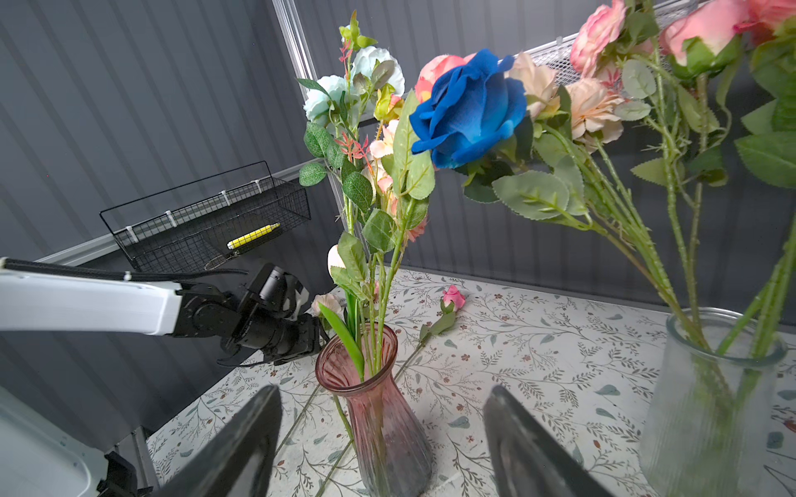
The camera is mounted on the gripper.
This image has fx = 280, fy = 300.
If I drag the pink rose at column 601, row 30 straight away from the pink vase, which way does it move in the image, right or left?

right

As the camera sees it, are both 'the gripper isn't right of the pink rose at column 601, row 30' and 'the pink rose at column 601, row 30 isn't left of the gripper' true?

yes

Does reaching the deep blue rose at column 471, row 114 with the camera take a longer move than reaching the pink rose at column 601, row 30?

no

